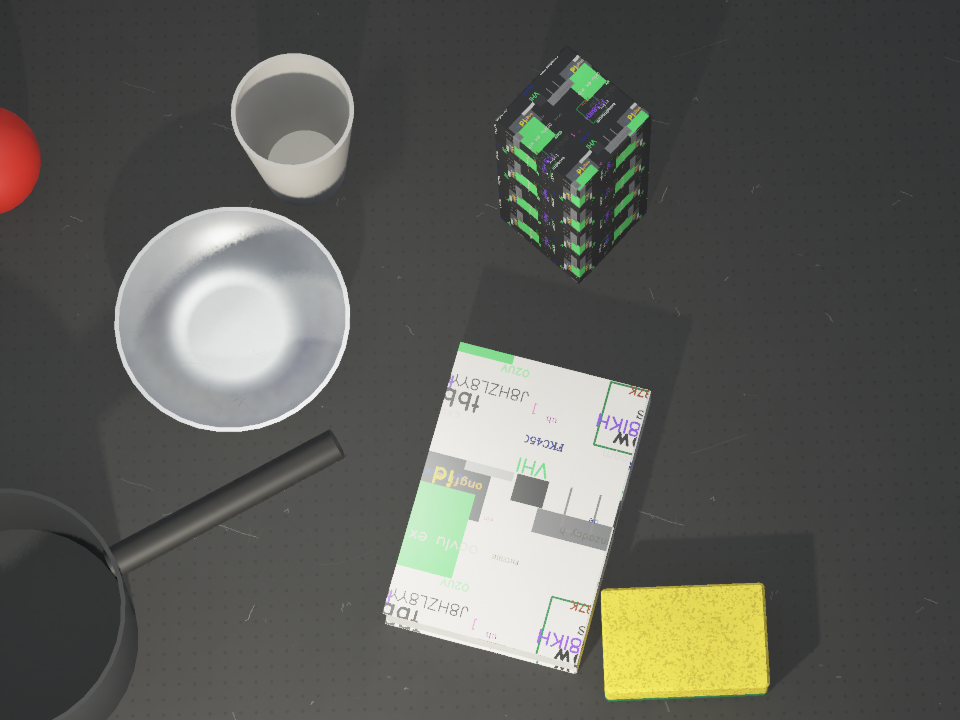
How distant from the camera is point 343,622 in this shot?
2509mm

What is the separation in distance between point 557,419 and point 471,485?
0.075 meters

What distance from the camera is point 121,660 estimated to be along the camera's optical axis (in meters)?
2.437

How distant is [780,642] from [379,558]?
28.1 centimetres

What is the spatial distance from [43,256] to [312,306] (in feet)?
0.646

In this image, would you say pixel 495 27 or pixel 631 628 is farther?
pixel 495 27

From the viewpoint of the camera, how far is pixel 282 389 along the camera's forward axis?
2.547 m

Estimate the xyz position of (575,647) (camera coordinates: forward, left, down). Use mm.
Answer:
(2466, -64, 194)

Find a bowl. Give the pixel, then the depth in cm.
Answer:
[232,319], 256.9 cm

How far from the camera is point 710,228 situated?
2.583 metres

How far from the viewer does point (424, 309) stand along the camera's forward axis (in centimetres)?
257.1

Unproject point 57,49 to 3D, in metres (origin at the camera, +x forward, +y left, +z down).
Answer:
(2.634, 0.304, -0.224)

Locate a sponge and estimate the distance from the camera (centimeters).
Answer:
(685,642), 246.6 centimeters

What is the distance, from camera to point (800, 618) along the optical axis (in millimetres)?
2501

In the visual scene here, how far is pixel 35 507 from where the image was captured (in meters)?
2.469

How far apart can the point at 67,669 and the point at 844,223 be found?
0.626 metres

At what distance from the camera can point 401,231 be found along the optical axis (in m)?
2.588
